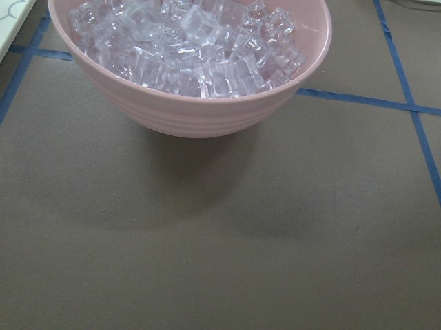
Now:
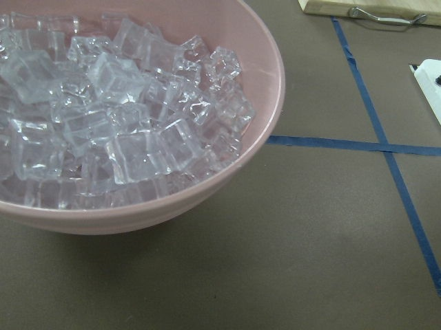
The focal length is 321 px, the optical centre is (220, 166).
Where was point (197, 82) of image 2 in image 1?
[259, 34]
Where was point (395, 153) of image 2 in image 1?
[421, 113]
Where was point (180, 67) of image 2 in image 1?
[246, 23]
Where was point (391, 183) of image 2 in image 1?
[414, 136]
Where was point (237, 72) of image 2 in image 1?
[291, 29]
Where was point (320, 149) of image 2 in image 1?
[354, 104]
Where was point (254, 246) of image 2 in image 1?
[295, 170]
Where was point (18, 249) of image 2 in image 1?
[119, 152]
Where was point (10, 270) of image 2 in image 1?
[114, 165]
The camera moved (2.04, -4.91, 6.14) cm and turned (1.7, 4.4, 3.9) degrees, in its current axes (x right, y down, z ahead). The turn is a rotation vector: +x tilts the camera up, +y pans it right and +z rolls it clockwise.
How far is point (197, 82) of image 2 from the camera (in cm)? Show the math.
Match in image 1: (259, 34)
Lens distortion: small
Corrected for the turn = (259, 34) rotated by (-1.7, -4.4, -3.9) degrees = (225, 44)
Shift in y = 44 − 82 = -38 px
Pixels from centre = 44 − 166 = -122 px
Depth = (focal length × move down − pixels from centre × move ahead) / shift = (321 × (-4.91) − (-122) × 6.14) / (-38) = (-1576.11 − (-749.08)) / (-38) = -827.03 / (-38) = 21.8 cm
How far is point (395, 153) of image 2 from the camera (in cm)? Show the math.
Match in image 1: (421, 113)
Lens distortion: small
Corrected for the turn = (421, 113) rotated by (-1.7, -4.4, -3.9) degrees = (384, 113)
Shift in y = 113 − 153 = -40 px
Pixels from centre = 113 − 166 = -53 px
Depth = (focal length × move down − pixels from centre × move ahead) / shift = (321 × (-4.91) − (-53) × 6.14) / (-40) = (-1576.11 − (-325.42)) / (-40) = -1250.69 / (-40) = 31.3 cm
